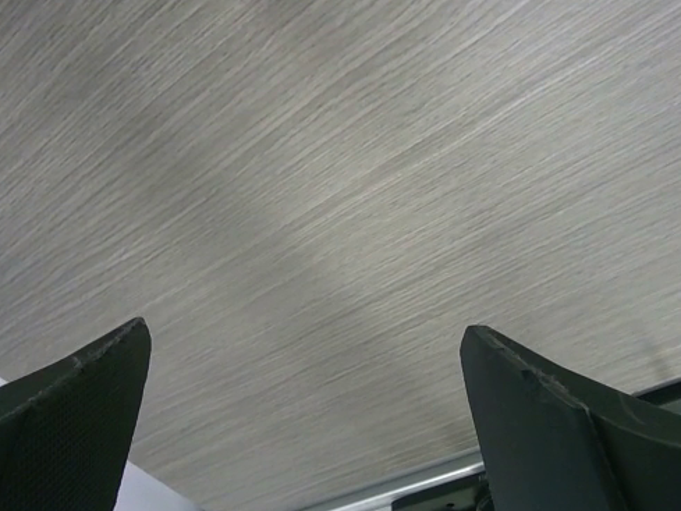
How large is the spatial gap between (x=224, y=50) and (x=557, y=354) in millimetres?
260

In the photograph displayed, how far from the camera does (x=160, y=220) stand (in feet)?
0.954

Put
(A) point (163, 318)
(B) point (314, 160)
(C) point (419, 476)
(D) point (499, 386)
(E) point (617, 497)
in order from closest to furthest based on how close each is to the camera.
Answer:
(E) point (617, 497), (D) point (499, 386), (B) point (314, 160), (A) point (163, 318), (C) point (419, 476)

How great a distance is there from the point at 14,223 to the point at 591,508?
0.310 m

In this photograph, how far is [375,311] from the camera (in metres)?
0.325

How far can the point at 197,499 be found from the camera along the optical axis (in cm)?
46.9

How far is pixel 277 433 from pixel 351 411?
6.2 centimetres

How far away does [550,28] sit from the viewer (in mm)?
226

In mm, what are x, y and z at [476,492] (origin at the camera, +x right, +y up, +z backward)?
(107, -186, -428)

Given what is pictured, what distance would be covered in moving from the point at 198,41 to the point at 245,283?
0.136 m

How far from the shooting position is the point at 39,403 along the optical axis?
0.286ft

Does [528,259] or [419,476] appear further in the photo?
[419,476]

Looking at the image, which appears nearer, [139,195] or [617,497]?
[617,497]

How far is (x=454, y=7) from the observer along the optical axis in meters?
0.222

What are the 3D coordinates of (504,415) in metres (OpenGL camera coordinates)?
(0.035, -0.034, -0.117)

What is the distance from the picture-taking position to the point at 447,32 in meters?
0.228

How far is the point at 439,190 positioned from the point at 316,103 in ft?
0.244

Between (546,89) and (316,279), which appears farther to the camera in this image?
(316,279)

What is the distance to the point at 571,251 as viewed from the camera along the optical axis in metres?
0.293

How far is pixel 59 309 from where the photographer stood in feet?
1.097

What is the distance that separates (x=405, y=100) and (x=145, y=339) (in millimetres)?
160

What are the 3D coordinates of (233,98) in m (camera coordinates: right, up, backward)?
(-0.049, 0.072, -0.248)

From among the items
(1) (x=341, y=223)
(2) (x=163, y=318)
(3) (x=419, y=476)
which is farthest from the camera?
(3) (x=419, y=476)
